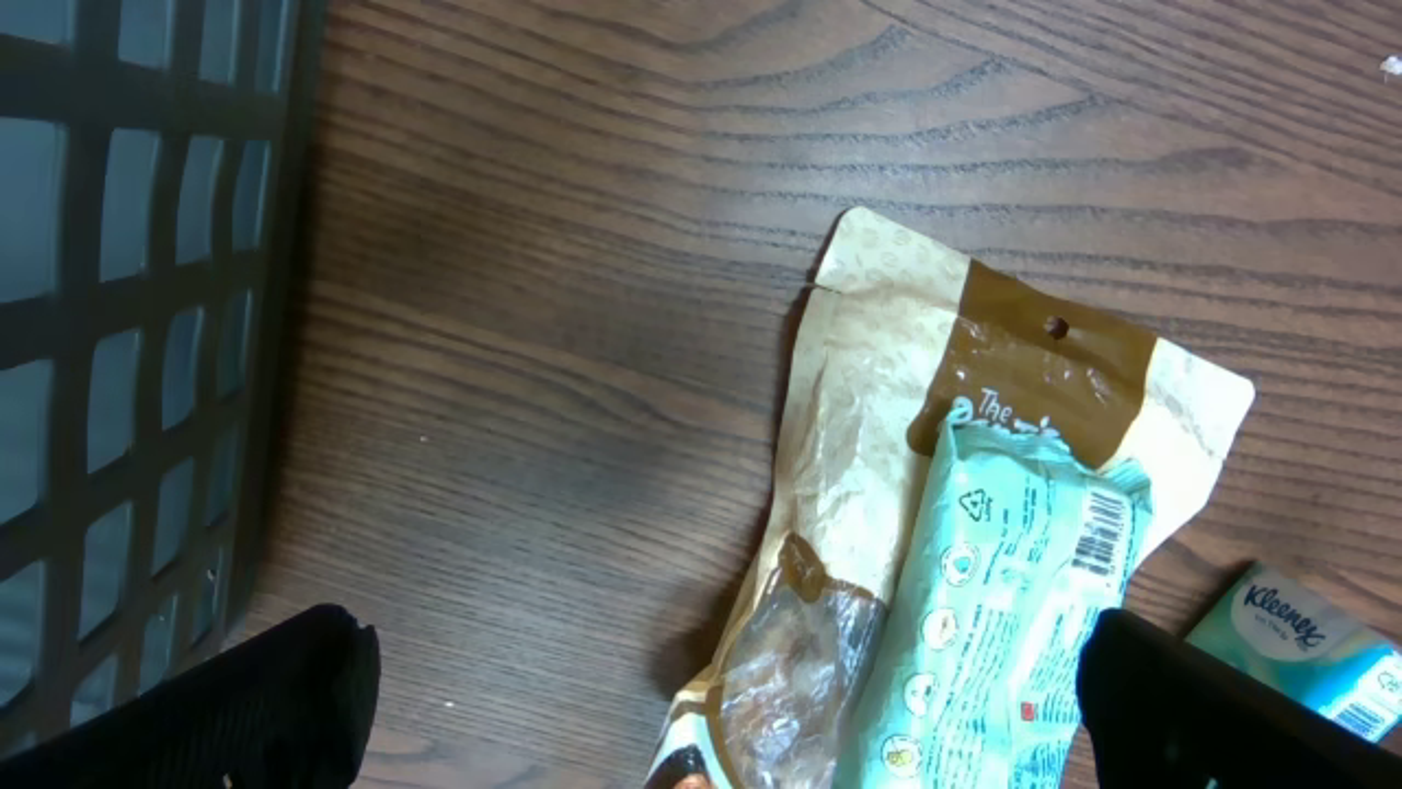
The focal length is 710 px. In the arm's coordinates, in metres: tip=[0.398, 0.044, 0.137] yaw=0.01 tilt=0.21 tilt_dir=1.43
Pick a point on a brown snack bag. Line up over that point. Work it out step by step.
Brown snack bag: at (932, 336)
Going straight down, the gripper lands at: (689, 389)
Offset right in the picture ≈ 0.073 m
Offset up in the picture ≈ 0.021 m
Picture right, in the arm's axes = (cos(yaw), sin(yaw)) = (cos(0.01), sin(0.01)) = (1.000, 0.010)
Picture up, in the arm's axes = (-sin(yaw), cos(yaw)) = (-0.010, 1.000)
Move = offset right × picture right + offset up × picture up = 0.073 × (1.000, 0.010) + 0.021 × (-0.010, 1.000) = (0.073, 0.022) m
New position = tip + move = (0.398, 0.044) + (0.073, 0.022) = (0.471, 0.066) m
Length of the move = √(0.073² + 0.022²) = 0.076 m
Lined up to begin with (within 0.02 m)? 0.076 ≥ 0.02, so no
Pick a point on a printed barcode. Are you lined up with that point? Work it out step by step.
Printed barcode: at (1102, 529)
Going straight down, the gripper lands at: (689, 389)
Offset right in the picture ≈ 0.125 m
Offset up in the picture ≈ -0.034 m
Picture right, in the arm's axes = (cos(yaw), sin(yaw)) = (cos(0.01), sin(0.01)) = (1.000, 0.010)
Picture up, in the arm's axes = (-sin(yaw), cos(yaw)) = (-0.010, 1.000)
Move = offset right × picture right + offset up × picture up = 0.125 × (1.000, 0.010) + (-0.034) × (-0.010, 1.000) = (0.125, -0.033) m
New position = tip + move = (0.398, 0.044) + (0.125, -0.033) = (0.523, 0.011) m
Length of the move = √(0.125² + (-0.033)²) = 0.129 m
Lined up (within 0.02 m)? 0.129 ≥ 0.02, so no
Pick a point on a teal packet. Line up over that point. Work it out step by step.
Teal packet: at (1030, 524)
Going straight down, the gripper lands at: (689, 389)
Offset right in the picture ≈ 0.099 m
Offset up in the picture ≈ -0.030 m
Picture right, in the arm's axes = (cos(yaw), sin(yaw)) = (cos(0.01), sin(0.01)) = (1.000, 0.010)
Picture up, in the arm's axes = (-sin(yaw), cos(yaw)) = (-0.010, 1.000)
Move = offset right × picture right + offset up × picture up = 0.099 × (1.000, 0.010) + (-0.030) × (-0.010, 1.000) = (0.099, -0.029) m
New position = tip + move = (0.398, 0.044) + (0.099, -0.029) = (0.497, 0.015) m
Length of the move = √(0.099² + (-0.029)²) = 0.103 m
Lined up to begin with (within 0.02 m)? 0.103 ≥ 0.02, so no
